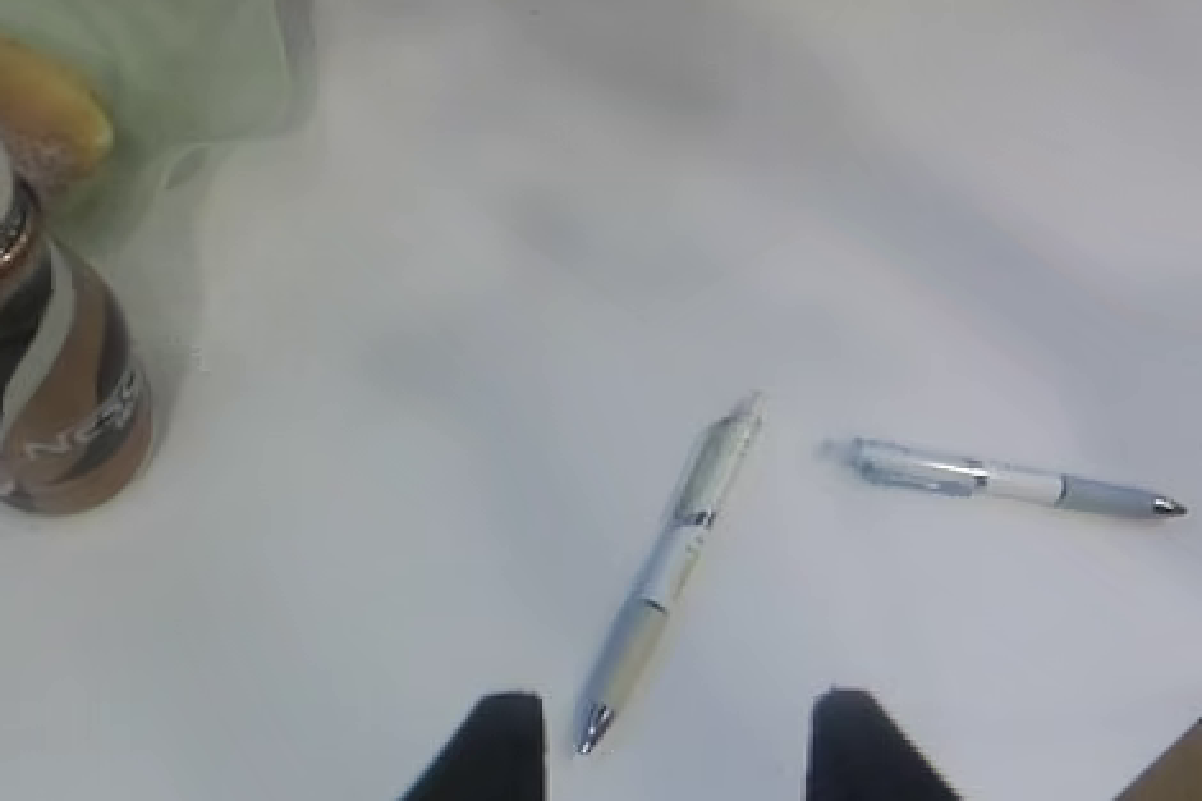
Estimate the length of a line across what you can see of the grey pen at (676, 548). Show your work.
Real size ~ 14.8 cm
Opposite edges: (580, 754), (747, 397)
Apparent size = sqrt((747 - 580)**2 + (754 - 397)**2) = 394 px
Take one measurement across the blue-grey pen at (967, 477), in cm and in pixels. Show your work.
Real size ~ 13.9 cm
Opposite edges: (848, 456), (1183, 515)
Apparent size = sqrt((1183 - 848)**2 + (515 - 456)**2) = 340 px
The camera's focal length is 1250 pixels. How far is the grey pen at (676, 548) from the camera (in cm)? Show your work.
Depth = focal length * real size / apparent size = 1250 * 14.8 / 394 = 47.0 cm
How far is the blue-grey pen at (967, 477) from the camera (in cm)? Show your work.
Depth = focal length * real size / apparent size = 1250 * 13.9 / 340 = 51.1 cm
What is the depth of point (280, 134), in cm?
47.5
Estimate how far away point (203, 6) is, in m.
0.463
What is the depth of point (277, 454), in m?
0.431
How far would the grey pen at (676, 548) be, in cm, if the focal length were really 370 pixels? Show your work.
Depth = focal length * real size / apparent size = 370 * 14.8 / 394 = 13.9 cm
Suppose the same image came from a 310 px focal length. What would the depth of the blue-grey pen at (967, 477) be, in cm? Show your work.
Depth = focal length * real size / apparent size = 310 * 13.9 / 340 = 12.7 cm
